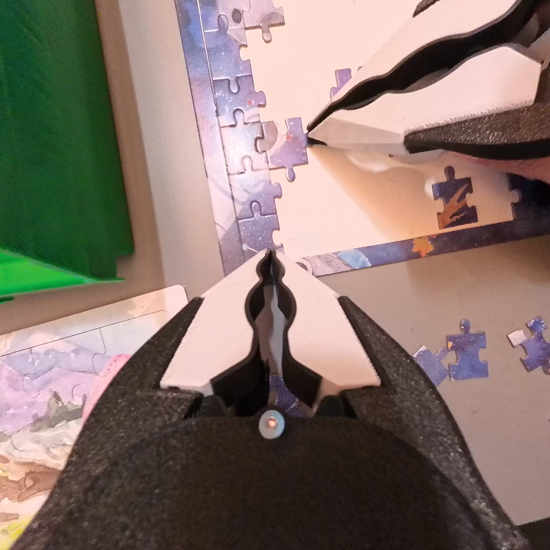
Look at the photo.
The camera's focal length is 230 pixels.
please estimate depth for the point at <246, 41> The camera is 15.5 centimetres from the point at <246, 41>.
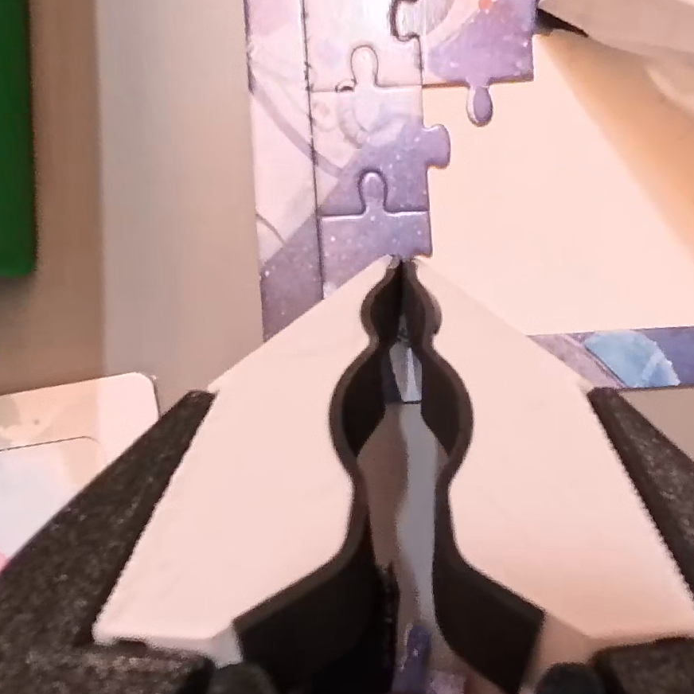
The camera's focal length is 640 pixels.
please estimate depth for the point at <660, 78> The camera is 14.7 centimetres from the point at <660, 78>.
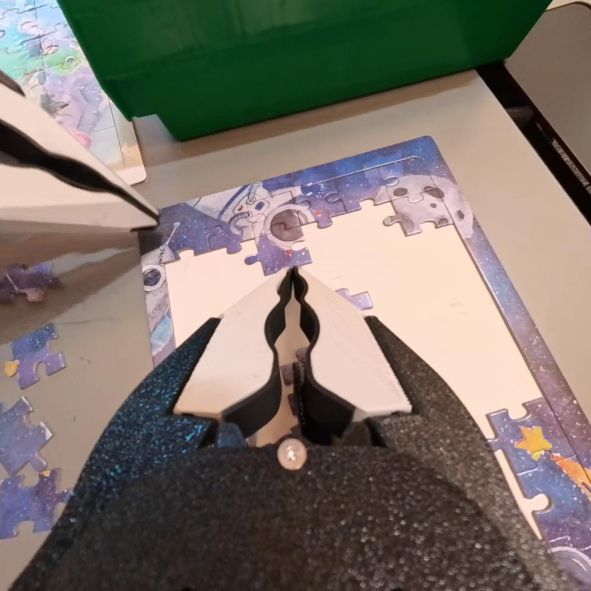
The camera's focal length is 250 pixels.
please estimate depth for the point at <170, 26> The camera is 12.4 centimetres from the point at <170, 26>.
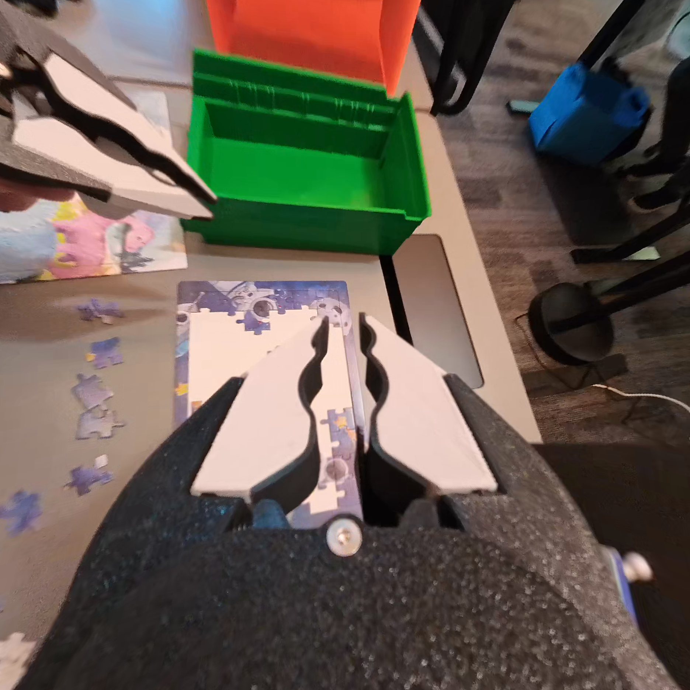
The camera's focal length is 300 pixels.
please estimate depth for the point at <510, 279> The camera is 140.5 centimetres from the point at <510, 279>.
